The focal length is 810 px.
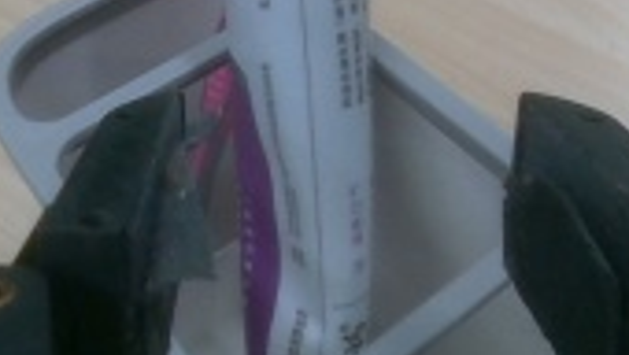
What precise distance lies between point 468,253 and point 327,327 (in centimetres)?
3.4

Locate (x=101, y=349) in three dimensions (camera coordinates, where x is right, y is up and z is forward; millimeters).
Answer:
(-19, -15, 74)

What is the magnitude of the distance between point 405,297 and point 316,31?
0.237 feet

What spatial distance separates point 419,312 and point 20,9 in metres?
0.284

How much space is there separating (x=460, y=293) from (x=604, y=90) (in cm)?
20.3

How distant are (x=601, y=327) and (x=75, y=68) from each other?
0.454 ft

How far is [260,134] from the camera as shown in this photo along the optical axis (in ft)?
0.551

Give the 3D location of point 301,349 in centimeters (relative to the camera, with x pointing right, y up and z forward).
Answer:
(-0.3, -3.8, 18.3)

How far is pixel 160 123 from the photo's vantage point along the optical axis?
9.4cm

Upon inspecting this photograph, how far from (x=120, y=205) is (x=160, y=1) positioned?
127 millimetres

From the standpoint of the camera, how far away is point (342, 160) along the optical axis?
0.540 feet

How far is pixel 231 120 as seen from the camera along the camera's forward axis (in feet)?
0.588

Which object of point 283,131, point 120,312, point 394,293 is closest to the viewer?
point 120,312

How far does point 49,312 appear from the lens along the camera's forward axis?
65 millimetres

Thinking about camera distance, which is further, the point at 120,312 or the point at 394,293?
the point at 394,293

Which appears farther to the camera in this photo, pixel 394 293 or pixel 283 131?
pixel 394 293

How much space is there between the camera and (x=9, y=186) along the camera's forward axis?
0.976 ft

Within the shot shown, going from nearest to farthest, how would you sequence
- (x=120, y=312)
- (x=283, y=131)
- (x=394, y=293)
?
1. (x=120, y=312)
2. (x=283, y=131)
3. (x=394, y=293)

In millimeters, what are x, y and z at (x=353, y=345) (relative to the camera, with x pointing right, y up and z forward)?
(8, -37, 182)

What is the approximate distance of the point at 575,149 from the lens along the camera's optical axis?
0.087 m

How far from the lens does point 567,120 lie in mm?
94

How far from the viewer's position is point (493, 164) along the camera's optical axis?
0.513 feet

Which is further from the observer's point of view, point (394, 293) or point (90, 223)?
point (394, 293)
